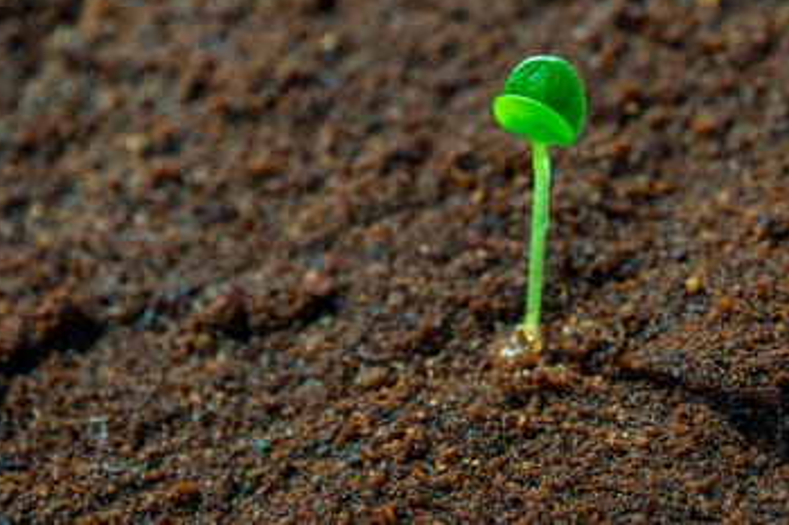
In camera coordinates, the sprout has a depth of 26 centimeters.
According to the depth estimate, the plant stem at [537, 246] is 28 centimeters from the camera.
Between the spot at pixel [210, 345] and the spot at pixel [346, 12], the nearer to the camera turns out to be the spot at pixel [210, 345].
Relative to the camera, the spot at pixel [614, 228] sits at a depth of 30 centimeters.
